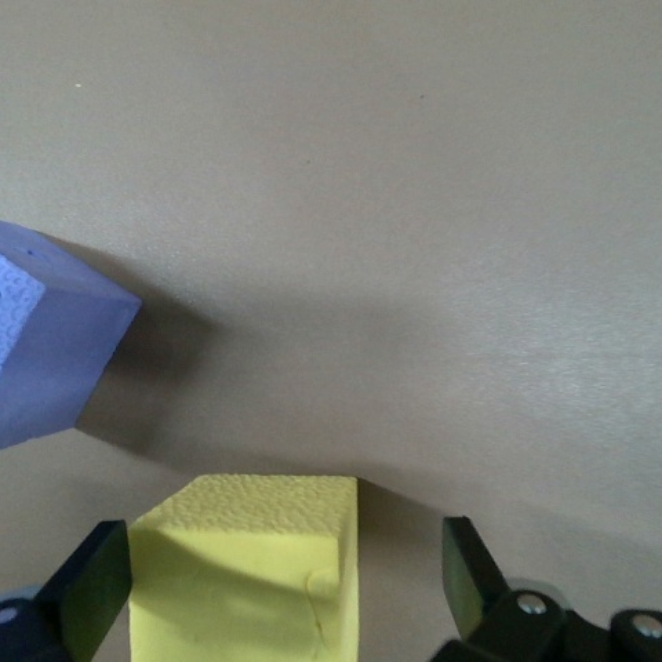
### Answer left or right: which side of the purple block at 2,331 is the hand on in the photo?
right

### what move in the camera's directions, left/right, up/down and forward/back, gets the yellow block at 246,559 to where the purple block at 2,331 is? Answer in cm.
7.0 cm to the left, then 5.9 cm up, then 1.0 cm forward

